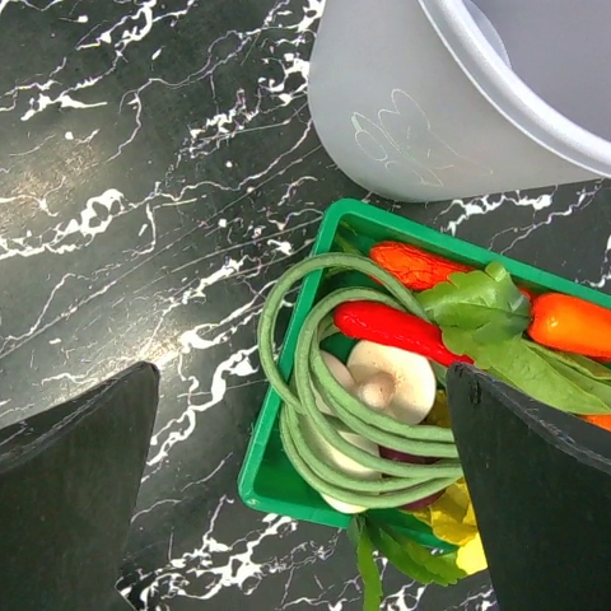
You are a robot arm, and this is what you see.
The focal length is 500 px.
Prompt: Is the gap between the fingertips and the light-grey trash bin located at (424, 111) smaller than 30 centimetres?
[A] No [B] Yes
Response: [B] Yes

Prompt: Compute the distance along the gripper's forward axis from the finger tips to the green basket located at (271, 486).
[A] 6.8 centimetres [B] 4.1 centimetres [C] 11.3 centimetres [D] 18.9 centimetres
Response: [A] 6.8 centimetres

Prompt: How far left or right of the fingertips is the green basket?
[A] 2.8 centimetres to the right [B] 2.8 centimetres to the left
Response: [B] 2.8 centimetres to the left

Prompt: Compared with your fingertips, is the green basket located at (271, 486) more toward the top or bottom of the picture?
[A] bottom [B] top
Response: [A] bottom

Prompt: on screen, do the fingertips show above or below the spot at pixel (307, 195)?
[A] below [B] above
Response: [A] below

